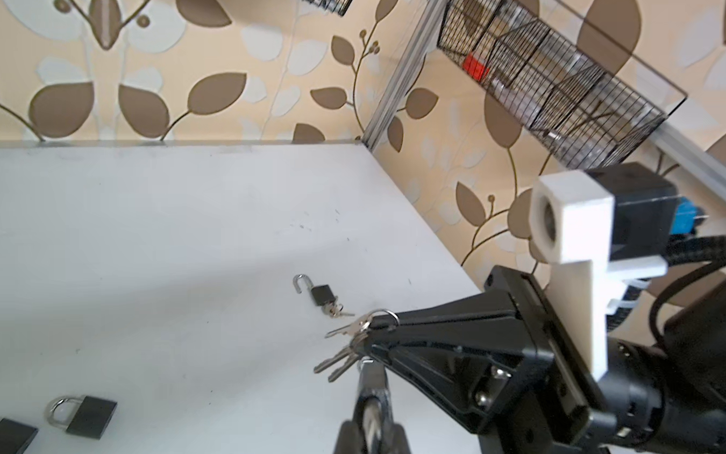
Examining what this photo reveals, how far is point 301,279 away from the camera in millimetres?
581

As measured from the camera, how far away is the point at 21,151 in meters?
0.52

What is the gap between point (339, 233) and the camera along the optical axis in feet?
2.27

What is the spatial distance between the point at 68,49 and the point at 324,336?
0.51 m

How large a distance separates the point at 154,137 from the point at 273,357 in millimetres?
442

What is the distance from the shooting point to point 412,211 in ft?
2.80

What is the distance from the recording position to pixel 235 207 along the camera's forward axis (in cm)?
61.8

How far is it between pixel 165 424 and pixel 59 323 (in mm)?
157

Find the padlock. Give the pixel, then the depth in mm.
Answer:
(371, 382), 109 mm

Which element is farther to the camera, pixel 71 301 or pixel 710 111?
pixel 710 111

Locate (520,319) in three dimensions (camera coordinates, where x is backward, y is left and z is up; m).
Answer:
(-0.183, -0.082, -0.045)

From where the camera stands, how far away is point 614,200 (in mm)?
136

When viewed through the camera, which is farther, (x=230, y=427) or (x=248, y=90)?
(x=248, y=90)

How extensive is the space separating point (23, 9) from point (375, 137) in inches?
27.39

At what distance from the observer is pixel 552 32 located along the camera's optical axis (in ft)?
2.10

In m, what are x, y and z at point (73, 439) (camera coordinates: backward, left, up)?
(-0.340, 0.271, -0.187)

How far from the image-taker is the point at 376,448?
83 millimetres

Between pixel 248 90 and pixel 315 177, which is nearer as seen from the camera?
pixel 248 90
